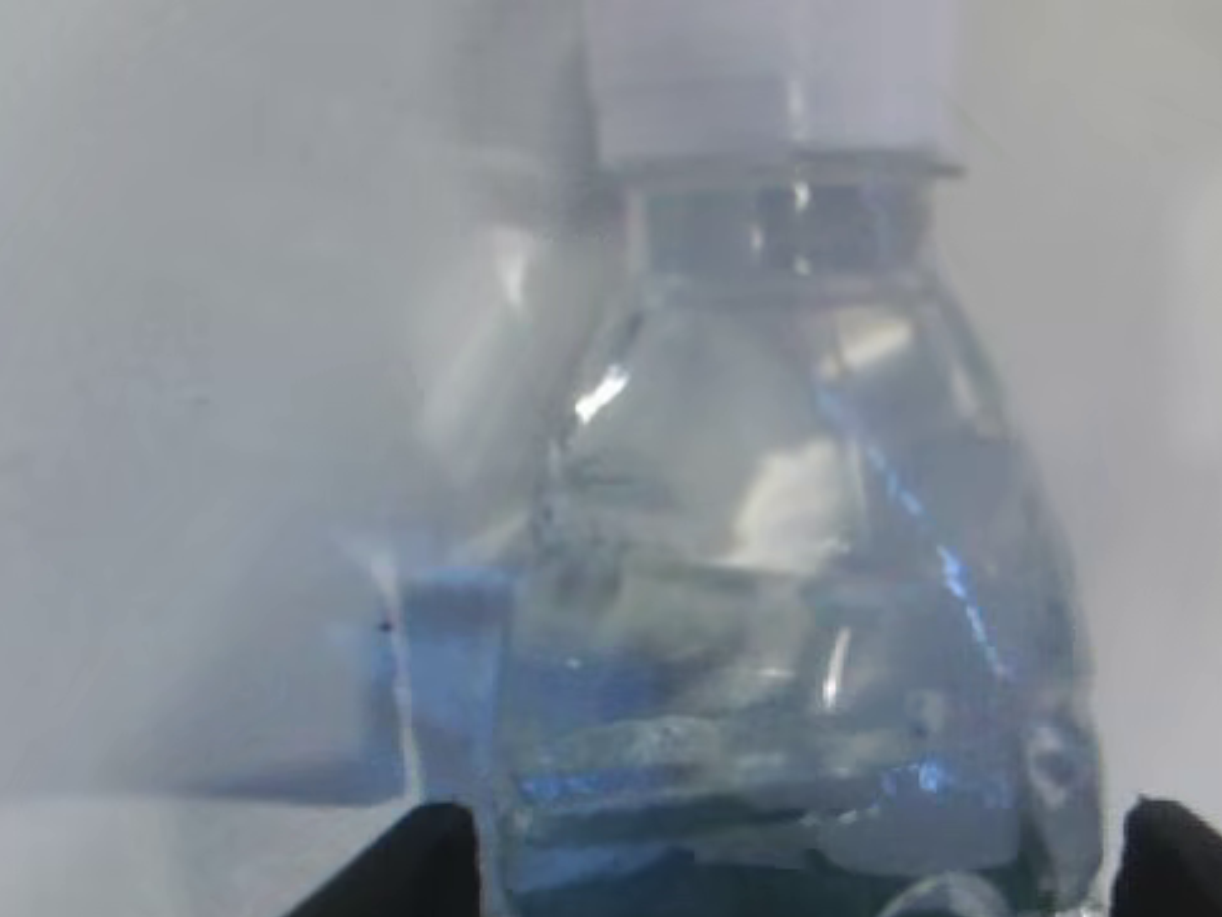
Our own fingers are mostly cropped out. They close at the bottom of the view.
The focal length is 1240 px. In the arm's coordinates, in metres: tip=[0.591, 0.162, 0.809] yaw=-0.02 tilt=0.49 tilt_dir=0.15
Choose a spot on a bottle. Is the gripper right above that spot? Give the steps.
Bottle: pixel (728, 915)
Spot straight below the gripper: (799, 892)
Gap right in the image ≈ -0.012 m
Gap up in the image ≈ 0.007 m
Image right, in the arm's axes = (cos(yaw), sin(yaw)) = (cos(-0.02), sin(-0.02)) = (1.000, -0.020)
Image up, in the arm's axes = (-sin(yaw), cos(yaw)) = (0.020, 1.000)
Move = gap right · image right + gap up · image up = -0.012 · (1.000, -0.020) + 0.007 · (0.020, 1.000) = (-0.012, 0.007) m
Goal = tip + move = (0.591, 0.162) + (-0.012, 0.007) = (0.579, 0.169) m
Length of the move = √((-0.012)² + 0.007²) = 0.014 m
Lined up (within 0.02 m)? 0.014 < 0.02, so yes
